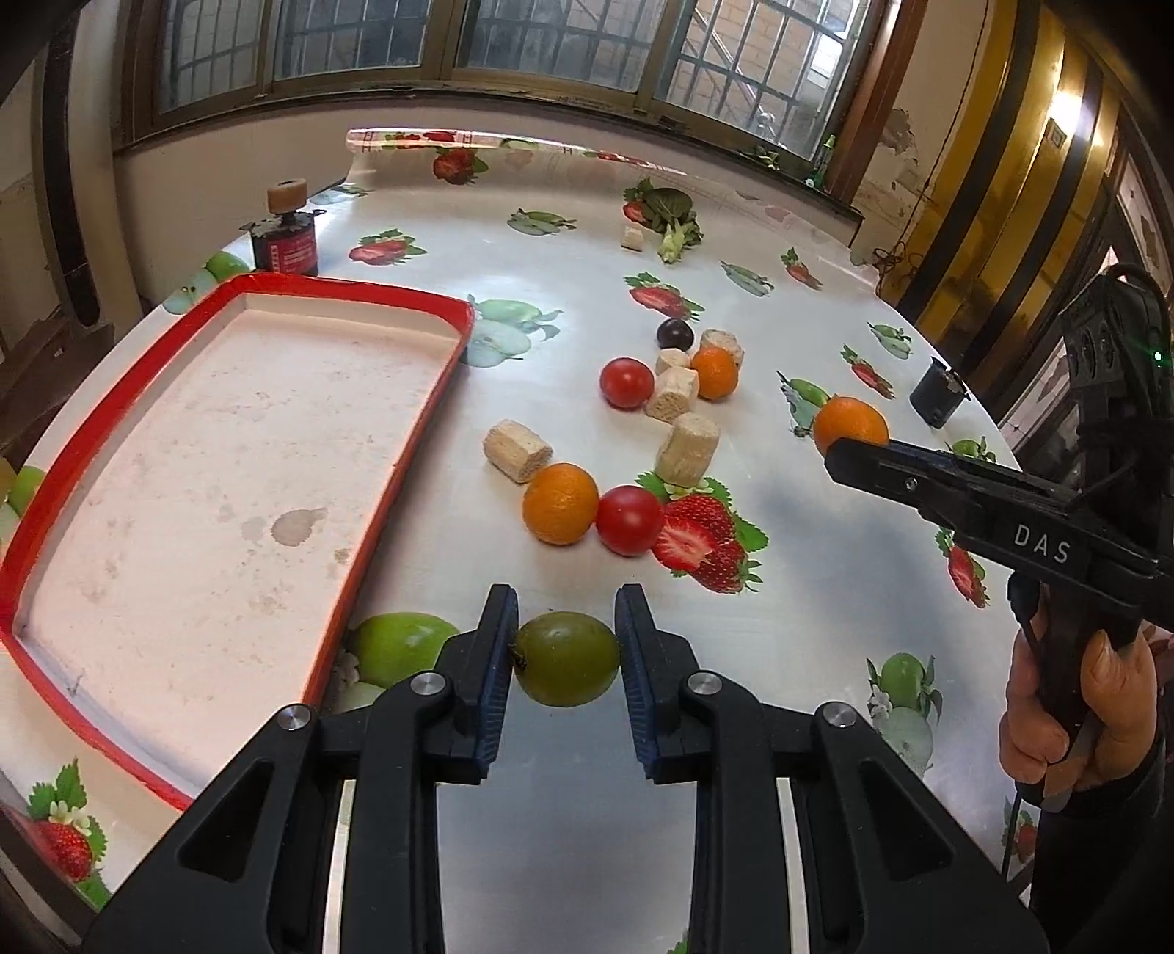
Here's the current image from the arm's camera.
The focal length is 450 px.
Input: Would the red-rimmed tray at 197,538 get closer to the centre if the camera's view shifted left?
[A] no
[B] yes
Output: B
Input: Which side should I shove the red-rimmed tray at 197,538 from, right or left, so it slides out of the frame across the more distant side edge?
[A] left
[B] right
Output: A
